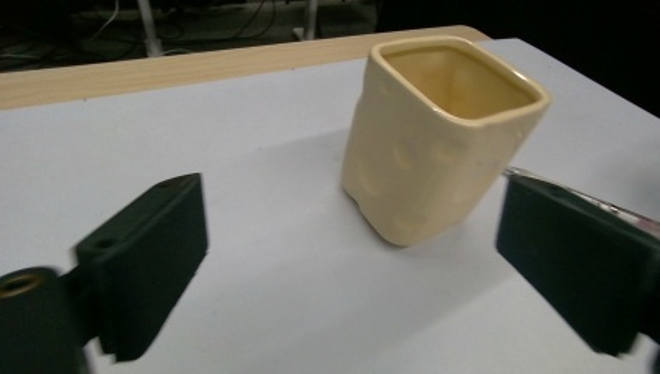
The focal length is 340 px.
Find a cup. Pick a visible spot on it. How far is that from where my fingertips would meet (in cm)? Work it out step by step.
Where the fingertips would meet: pixel (360, 193), depth ≈ 11.2 cm
Cup: pixel (466, 130), depth ≈ 15.5 cm
Ahead = object depth − fingertip depth = 15.5 − 11.2 = 4.3 cm
Right of the fingertips ≈ 5.3 cm
Down from the fingertips ≈ -2.8 cm
Straight-line distance = √(ahead² + right² + down²) = √(4.3² + 5.3² + (-2.8)²) = 7.4 cm
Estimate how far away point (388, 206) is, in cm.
21.4
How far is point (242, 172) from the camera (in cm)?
26.2
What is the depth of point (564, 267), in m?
0.08
